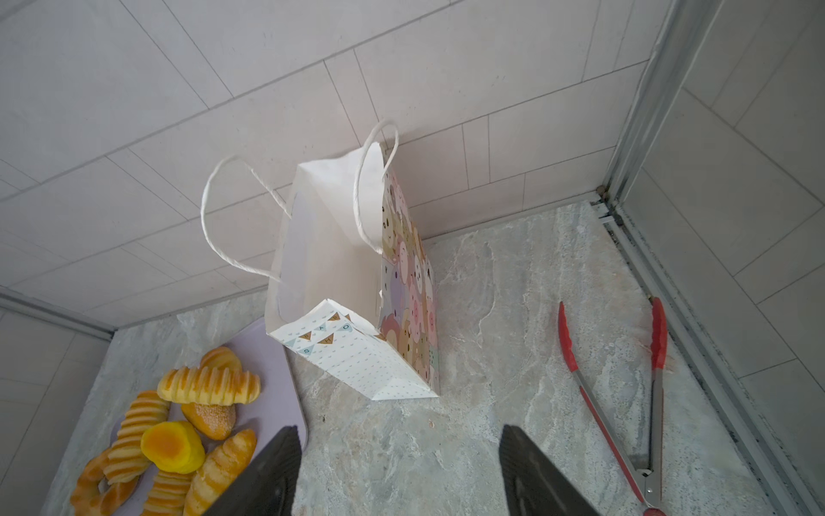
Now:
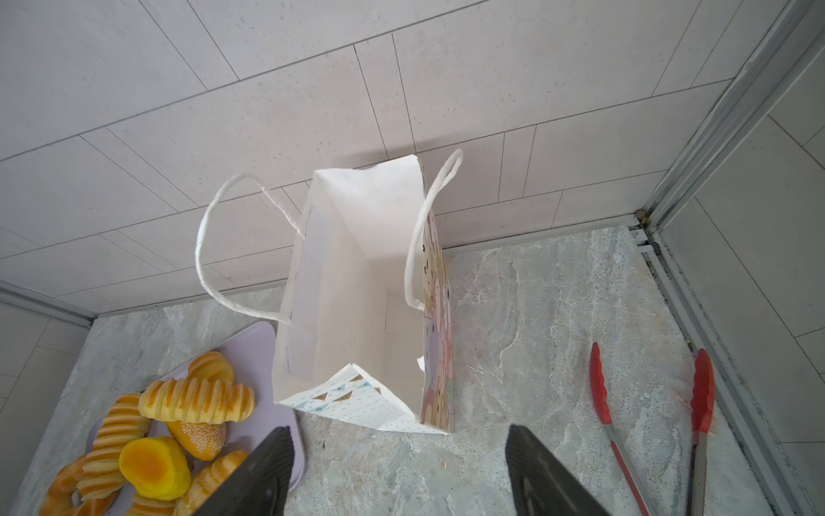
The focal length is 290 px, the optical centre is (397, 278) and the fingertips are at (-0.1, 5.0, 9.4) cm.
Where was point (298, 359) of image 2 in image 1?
[288, 310]
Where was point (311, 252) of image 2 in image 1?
[297, 230]
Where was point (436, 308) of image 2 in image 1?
[401, 262]
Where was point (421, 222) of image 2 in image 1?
[381, 188]
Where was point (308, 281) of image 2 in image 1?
[295, 252]
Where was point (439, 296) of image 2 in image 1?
[407, 257]
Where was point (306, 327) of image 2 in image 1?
[295, 288]
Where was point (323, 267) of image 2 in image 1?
[309, 243]
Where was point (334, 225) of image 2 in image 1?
[318, 211]
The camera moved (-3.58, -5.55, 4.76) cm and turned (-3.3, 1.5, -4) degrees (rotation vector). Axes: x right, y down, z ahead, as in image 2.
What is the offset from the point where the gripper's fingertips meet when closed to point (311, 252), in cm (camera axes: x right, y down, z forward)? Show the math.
Same point in image 1: (297, 230)
Lens distortion: small
Without the rotation = (297, 230) rotated by (3.3, -1.5, 4) degrees = (291, 205)
Disparity in y = 205 - 252 = -47 px
Pixels from centre = 205 - 278 = -73 px
Depth = (focal length * move down - pixels from centre * move ahead) / disparity = (290 * (-5.55) - (-73) * 4.76) / (-47) = (-1609.5 - (-347.48)) / (-47) = -1262.02 / (-47) = 26.9 cm
Right of the camera = (x - centre x) * depth / focal length = (311 - 397) * 26.9 / 290 = -8.0 cm
Down from the camera = (y - centre y) * depth / focal length = (252 - 278) * 26.9 / 290 = -2.4 cm
Offset = (right, down, depth) - fingertips = (-8.0, -2.4, 26.9) - (-0.1, 5.0, 9.4) = (-7.9, -7.4, 17.5) cm
If I closed now, would that point be between the fingertips? no
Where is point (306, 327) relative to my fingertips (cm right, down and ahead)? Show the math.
Same point in image 1: (295, 288)
Lens distortion: small
Without the rotation = (295, 288) rotated by (3.3, -1.5, 4) degrees = (286, 264)
Disparity in y = 264 - 327 = -63 px
Pixels from centre = 264 - 278 = -14 px
Depth = (focal length * move down - pixels from centre * move ahead) / disparity = (290 * (-5.55) - (-14) * 4.76) / (-63) = (-1609.5 - (-66.64)) / (-63) = -1542.86 / (-63) = 24.5 cm
Right of the camera ~ -7.6 cm
Down from the camera ~ 3.8 cm
Offset = (right, down, depth) - fingertips = (-7.6, 3.8, 24.5) - (-0.1, 5.0, 9.4) = (-7.5, -1.2, 15.1) cm
If I closed now, would that point be between the fingertips? no
